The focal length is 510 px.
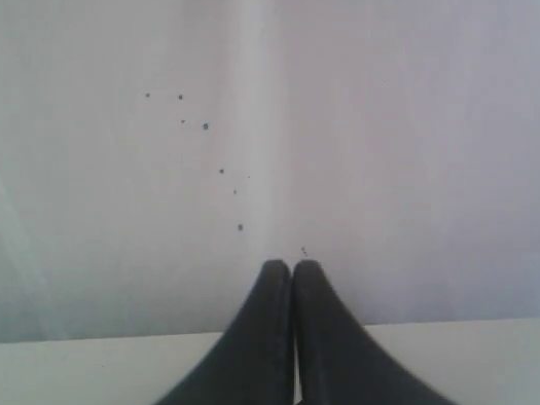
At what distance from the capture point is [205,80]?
846mm

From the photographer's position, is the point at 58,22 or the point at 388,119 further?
the point at 58,22

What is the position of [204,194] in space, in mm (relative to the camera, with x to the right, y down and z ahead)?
(-118, -14, 912)

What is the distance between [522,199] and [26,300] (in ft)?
3.258

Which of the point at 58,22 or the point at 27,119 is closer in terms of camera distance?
the point at 58,22

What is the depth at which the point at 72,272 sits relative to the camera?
41.70 inches

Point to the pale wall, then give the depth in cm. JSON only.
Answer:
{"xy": [417, 94], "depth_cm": 74.1}

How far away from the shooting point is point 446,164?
75.7cm

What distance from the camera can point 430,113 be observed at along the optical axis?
743 mm

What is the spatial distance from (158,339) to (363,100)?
52.9 centimetres

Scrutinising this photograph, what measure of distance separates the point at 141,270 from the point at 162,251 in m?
0.067

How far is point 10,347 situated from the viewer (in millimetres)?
995

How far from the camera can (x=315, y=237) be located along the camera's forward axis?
2.844 ft

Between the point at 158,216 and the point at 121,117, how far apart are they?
193 millimetres

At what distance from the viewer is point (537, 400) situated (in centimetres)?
58.1

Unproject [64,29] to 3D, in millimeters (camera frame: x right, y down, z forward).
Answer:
(-366, -309, 897)

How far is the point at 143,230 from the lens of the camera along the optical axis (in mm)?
974
